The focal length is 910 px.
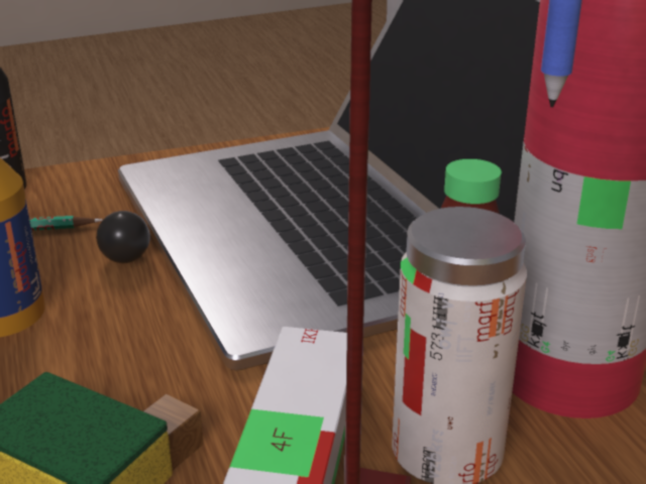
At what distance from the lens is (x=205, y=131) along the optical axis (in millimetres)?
2859

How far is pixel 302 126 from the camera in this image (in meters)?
2.895

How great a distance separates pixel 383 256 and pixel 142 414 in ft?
0.831

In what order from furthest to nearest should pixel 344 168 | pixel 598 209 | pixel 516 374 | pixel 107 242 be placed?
pixel 344 168
pixel 107 242
pixel 516 374
pixel 598 209

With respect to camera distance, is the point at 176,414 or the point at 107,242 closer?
the point at 176,414

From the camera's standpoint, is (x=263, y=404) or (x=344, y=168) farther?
(x=344, y=168)

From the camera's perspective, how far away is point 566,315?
1.659 ft

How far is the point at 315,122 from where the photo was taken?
2924 millimetres

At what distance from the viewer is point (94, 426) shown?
0.473m

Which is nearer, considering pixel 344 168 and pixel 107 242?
pixel 107 242

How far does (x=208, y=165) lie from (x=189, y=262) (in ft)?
0.562

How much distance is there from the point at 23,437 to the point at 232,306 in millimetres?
188

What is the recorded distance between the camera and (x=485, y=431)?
46.5 centimetres

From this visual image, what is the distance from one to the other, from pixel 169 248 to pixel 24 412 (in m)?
0.227

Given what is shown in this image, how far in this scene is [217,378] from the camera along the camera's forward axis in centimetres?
57.0

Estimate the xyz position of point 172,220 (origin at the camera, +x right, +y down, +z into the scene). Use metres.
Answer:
(-0.121, -0.017, 0.728)

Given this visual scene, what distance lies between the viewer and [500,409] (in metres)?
0.465

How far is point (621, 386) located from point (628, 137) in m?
0.160

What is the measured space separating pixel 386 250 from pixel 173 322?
169mm

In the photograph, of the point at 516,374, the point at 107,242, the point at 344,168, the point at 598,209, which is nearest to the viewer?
the point at 598,209

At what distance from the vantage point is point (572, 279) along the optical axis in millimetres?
494

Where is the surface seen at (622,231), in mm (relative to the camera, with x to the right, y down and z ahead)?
(156, -6, 474)

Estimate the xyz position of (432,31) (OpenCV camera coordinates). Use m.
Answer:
(0.097, -0.186, 0.801)
